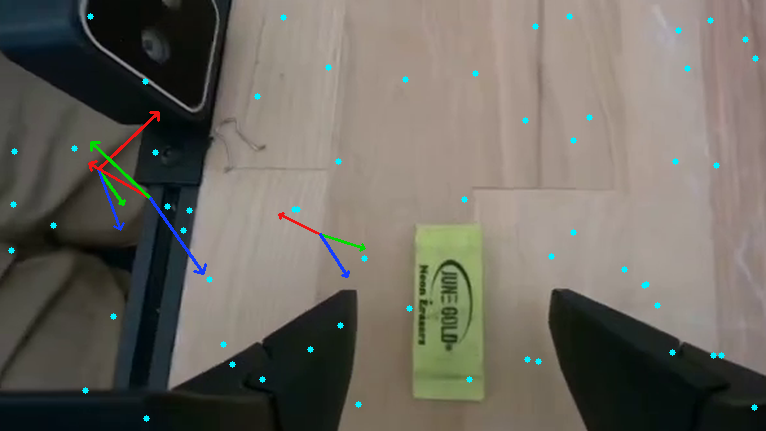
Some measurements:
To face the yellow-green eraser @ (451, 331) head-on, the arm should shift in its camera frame down.
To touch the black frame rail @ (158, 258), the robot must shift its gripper 9 centimetres to the left, 0 centimetres up and 3 centimetres forward.
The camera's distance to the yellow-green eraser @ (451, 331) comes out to 12 centimetres.
